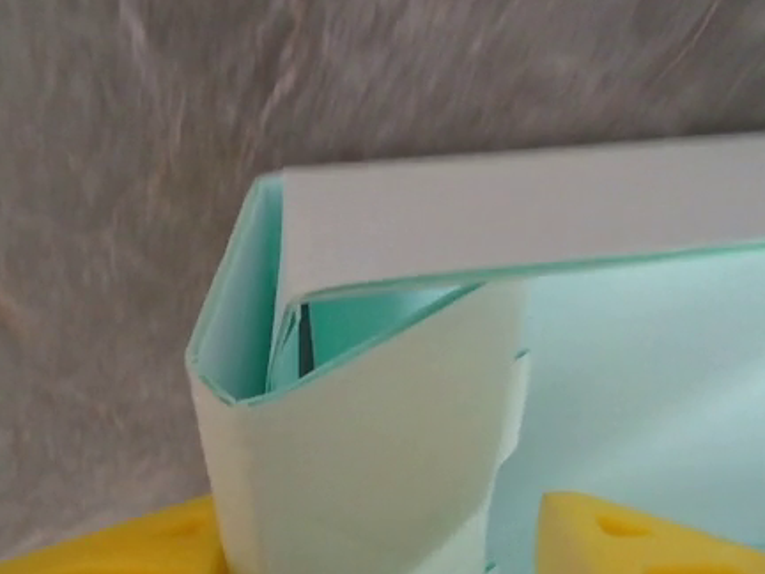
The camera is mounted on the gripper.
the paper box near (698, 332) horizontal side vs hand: Right.
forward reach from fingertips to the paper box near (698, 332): 4 cm.
